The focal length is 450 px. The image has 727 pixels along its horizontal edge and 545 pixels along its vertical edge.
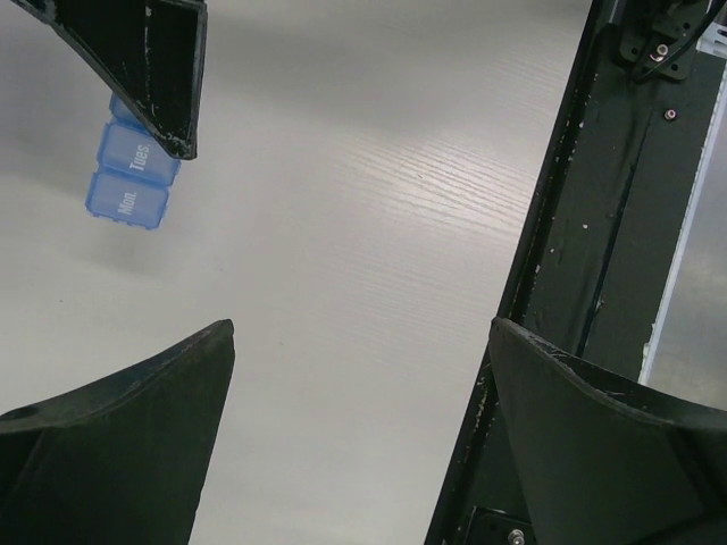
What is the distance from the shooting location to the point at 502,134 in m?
0.387

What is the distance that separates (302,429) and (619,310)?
0.295 m

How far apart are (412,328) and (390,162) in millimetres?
142

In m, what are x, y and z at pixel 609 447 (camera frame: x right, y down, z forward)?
(0.041, 0.029, 0.074)

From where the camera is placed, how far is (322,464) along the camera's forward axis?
0.366 metres

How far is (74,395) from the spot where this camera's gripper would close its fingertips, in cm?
8.4

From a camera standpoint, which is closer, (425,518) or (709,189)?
(425,518)

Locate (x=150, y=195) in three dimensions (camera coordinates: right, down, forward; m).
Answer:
(-0.125, -0.046, 0.255)

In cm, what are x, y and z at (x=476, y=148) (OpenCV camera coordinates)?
(9.5, -11.1, 38.4)

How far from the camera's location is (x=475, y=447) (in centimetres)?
38.0

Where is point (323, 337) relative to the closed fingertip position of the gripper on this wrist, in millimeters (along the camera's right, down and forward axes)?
(-35, 33, 219)

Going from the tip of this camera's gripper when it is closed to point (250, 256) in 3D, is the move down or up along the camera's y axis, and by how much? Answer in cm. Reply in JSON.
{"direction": "up", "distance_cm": 3.4}

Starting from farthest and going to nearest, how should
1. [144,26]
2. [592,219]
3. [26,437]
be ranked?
[592,219] > [144,26] > [26,437]

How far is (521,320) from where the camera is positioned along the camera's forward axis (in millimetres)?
386

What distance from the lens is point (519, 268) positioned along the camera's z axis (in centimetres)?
38.9

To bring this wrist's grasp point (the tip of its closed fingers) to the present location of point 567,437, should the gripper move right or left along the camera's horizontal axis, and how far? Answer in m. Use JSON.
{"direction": "right", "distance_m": 0.042}

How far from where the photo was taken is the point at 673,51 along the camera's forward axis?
392mm

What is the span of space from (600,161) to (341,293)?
25.9 cm

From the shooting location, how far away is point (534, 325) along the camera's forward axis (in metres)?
0.386

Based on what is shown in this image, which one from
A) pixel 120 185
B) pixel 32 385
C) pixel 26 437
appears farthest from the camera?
pixel 32 385

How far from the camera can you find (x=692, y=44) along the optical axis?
374mm

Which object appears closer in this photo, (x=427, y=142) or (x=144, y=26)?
(x=144, y=26)

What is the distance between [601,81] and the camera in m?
0.396

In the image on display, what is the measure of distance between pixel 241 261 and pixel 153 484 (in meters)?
0.278

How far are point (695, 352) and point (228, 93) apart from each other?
0.469 metres

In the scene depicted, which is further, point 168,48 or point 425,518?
point 425,518

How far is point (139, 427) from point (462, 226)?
12.94 inches
